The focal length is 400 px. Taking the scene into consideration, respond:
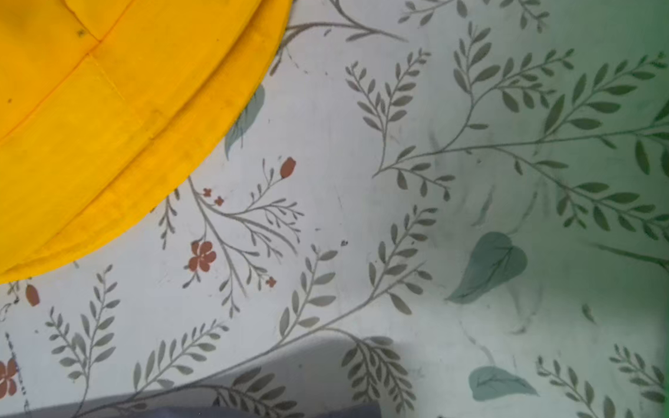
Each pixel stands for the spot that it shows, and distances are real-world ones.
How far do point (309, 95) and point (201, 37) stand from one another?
49 millimetres

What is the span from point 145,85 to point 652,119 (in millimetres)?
199

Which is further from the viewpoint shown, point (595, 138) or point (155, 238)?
point (155, 238)

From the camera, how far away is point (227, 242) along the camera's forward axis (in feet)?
0.562

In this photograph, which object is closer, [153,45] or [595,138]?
[595,138]

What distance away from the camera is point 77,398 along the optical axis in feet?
0.585

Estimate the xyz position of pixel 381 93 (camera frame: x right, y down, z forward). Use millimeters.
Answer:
(20, -44, 164)

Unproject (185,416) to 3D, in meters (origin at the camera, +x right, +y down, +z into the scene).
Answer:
(-0.058, 0.076, 0.157)

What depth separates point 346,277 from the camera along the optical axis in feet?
0.518

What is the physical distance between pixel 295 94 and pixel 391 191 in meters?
0.058

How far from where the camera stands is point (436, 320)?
0.148m

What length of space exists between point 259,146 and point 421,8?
8.7cm

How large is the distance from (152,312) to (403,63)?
145 mm

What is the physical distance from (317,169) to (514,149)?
0.078 m

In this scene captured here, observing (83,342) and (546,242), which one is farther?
(83,342)

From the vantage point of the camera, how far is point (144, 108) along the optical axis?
0.563 feet

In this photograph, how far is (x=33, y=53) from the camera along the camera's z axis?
0.175 m

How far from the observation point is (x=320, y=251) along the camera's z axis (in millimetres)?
162

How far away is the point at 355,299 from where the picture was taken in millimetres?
156

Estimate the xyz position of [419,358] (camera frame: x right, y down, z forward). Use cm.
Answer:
(3.3, 5.3, 14.8)

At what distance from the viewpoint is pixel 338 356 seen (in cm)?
15.5
